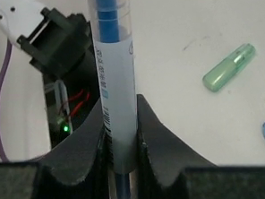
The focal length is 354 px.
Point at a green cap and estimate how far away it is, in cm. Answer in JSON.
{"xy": [228, 67], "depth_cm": 47.7}
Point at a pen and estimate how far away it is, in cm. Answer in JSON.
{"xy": [107, 8], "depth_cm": 8.5}
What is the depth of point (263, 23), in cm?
50.3
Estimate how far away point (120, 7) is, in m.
0.085
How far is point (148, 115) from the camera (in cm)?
11.4
